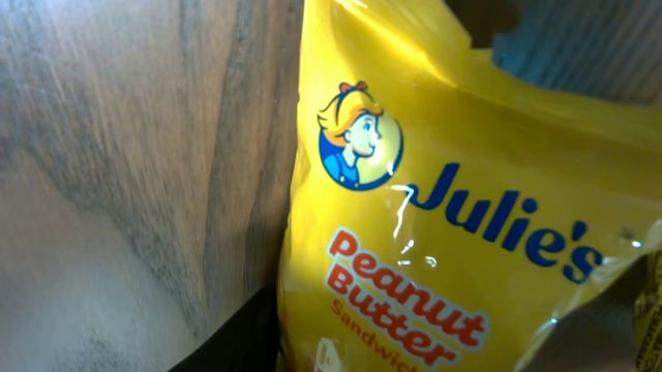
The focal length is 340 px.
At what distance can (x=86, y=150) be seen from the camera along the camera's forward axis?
0.208ft

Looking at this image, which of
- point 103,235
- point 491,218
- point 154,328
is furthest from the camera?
point 154,328

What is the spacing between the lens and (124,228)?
7.5cm

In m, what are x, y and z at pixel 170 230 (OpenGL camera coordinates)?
(-0.038, -0.010, -0.077)

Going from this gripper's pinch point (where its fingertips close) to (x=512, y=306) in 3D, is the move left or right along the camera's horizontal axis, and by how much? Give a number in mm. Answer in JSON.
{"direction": "right", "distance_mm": 29}

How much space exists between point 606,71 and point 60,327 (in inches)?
5.75

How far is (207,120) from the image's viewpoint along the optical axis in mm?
63

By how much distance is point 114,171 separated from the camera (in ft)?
0.22

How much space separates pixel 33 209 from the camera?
6.9 centimetres

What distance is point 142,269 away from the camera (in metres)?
0.08

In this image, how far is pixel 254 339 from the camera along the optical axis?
0.229ft

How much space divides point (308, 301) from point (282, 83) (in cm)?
4.1

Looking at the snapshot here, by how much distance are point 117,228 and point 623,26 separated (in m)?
0.11

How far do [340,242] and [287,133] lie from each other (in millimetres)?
24

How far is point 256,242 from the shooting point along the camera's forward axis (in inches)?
3.25

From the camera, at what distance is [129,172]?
6.7cm

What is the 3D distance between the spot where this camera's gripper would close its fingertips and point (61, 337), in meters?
0.08

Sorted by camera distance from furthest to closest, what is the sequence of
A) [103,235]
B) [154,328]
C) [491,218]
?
1. [154,328]
2. [103,235]
3. [491,218]

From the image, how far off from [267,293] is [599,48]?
0.09 metres

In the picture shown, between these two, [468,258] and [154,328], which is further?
[154,328]

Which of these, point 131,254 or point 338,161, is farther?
point 131,254

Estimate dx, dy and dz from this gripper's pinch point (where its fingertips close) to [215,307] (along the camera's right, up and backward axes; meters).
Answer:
(-0.033, -0.001, -0.001)

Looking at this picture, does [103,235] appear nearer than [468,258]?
No

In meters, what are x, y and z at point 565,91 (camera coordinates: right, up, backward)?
(0.046, 0.019, -0.066)

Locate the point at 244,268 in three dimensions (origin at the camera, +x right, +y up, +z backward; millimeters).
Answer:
(-23, -21, -87)
